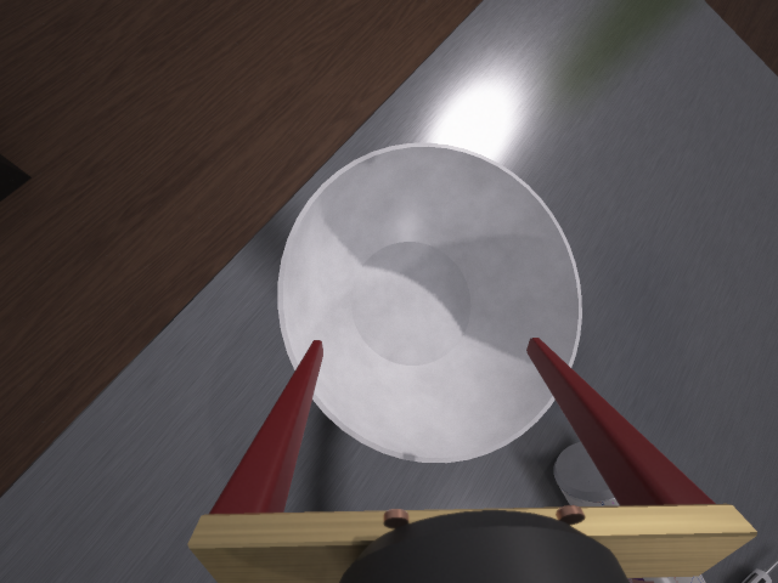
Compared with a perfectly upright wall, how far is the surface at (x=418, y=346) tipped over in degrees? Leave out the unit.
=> 90
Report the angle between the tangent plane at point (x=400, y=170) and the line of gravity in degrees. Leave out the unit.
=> 15
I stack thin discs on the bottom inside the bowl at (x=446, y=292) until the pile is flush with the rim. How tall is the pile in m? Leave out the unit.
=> 0.08
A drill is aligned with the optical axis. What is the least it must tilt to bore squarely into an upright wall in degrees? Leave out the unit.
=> 76
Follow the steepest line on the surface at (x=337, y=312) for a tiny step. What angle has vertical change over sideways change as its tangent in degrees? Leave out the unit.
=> 39
